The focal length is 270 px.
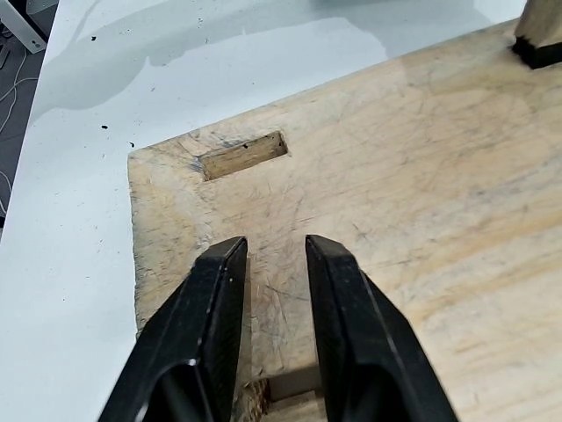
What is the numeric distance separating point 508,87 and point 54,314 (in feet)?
0.781

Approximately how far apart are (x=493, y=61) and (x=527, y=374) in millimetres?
128

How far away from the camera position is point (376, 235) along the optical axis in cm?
9.7

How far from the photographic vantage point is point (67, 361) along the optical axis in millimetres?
124

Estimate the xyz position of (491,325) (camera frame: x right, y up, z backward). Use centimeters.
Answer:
(6.7, -3.1, -8.4)

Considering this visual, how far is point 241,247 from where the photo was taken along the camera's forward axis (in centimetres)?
9.3

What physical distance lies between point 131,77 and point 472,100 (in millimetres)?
221

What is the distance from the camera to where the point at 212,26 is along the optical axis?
0.206 metres

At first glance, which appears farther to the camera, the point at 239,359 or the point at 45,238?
the point at 45,238

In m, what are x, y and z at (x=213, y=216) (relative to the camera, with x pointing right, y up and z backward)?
(-0.028, 0.004, -0.114)

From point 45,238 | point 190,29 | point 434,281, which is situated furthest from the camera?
point 190,29

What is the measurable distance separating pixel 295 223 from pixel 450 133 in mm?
72

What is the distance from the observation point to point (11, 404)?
0.121 meters

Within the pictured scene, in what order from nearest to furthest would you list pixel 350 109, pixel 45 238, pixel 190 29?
pixel 350 109 → pixel 45 238 → pixel 190 29

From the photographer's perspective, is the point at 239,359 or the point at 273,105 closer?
the point at 239,359

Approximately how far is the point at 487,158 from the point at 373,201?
46mm

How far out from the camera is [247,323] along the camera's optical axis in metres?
0.093

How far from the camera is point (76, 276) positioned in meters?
0.141

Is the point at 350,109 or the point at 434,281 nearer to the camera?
the point at 434,281

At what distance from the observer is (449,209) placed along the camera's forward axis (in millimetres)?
96

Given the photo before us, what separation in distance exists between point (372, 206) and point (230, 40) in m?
0.175

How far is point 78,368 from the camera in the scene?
0.399 ft

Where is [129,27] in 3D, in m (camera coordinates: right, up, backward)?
(-0.130, 0.173, -0.231)
